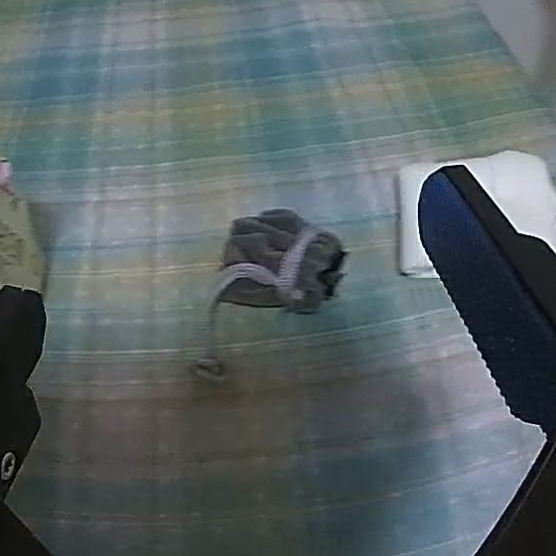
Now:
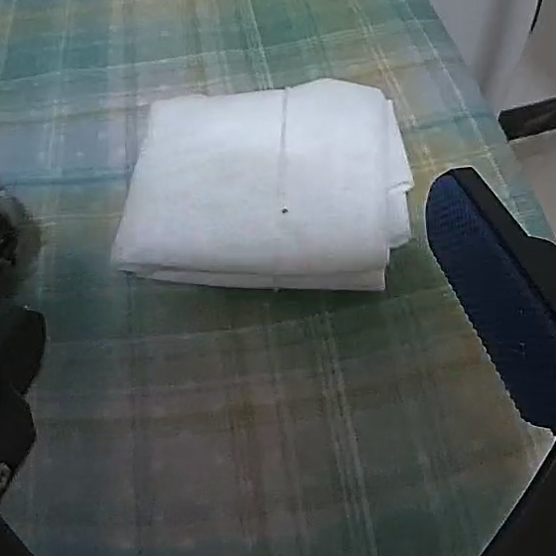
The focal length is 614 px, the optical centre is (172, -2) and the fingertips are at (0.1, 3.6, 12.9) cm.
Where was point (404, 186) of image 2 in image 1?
out of view
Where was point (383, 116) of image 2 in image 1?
[546, 175]
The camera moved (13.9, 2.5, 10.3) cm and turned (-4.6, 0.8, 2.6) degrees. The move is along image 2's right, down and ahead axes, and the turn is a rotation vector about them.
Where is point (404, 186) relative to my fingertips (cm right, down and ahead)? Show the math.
In image 1: out of view, so can't triangulate
Depth by eye ≈ 18.1 cm
Right of the camera ≈ 7.5 cm
Down from the camera ≈ 6.0 cm
Offset = (right, down, depth) - fingertips = (7.5, 6.0, 18.1) - (0.1, 3.6, 12.9) = (7.4, 2.4, 5.2) cm
Between the fingers? no
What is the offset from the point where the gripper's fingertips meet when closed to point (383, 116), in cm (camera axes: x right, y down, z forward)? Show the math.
In image 1: (546, 175)
Lens distortion: too large to triangulate
Depth by eye ≈ 19.5 cm
Right of the camera ≈ 7.1 cm
Down from the camera ≈ 4.0 cm
Offset = (right, down, depth) - fingertips = (7.1, 4.0, 19.5) - (0.1, 3.6, 12.9) = (7.0, 0.4, 6.6) cm
Between the fingers? no
